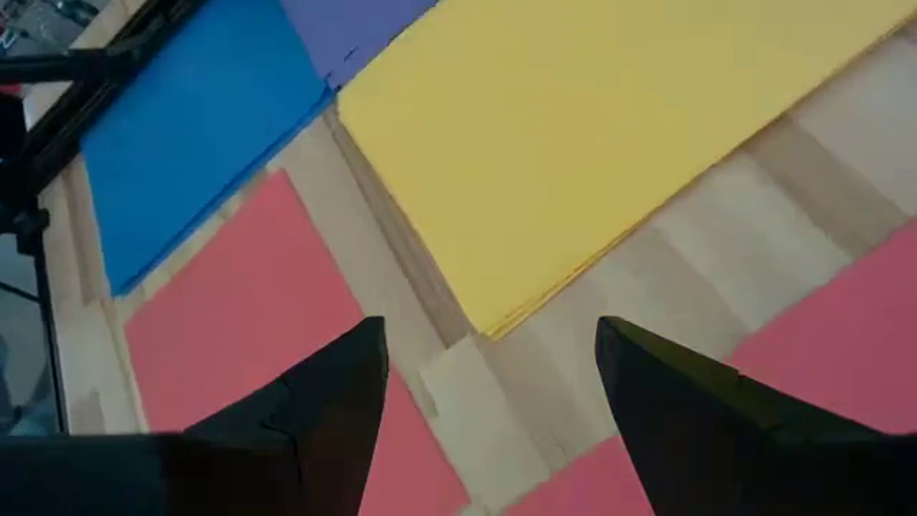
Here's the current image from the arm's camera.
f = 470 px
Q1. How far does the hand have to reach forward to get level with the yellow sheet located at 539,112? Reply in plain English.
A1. The approach-axis offset between the TCP and the yellow sheet located at 539,112 is 0.228m.

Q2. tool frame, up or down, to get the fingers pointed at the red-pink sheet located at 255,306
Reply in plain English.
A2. For pointing at the red-pink sheet located at 255,306, the required vertical shift in the gripper's own frame is down.

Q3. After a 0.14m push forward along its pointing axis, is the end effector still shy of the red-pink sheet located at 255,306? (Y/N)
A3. Y.

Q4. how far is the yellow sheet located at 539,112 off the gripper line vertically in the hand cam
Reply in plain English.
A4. Looking through the wrist camera, the vertical separation between the gripper's forward line and the yellow sheet located at 539,112 is 0.040m up.

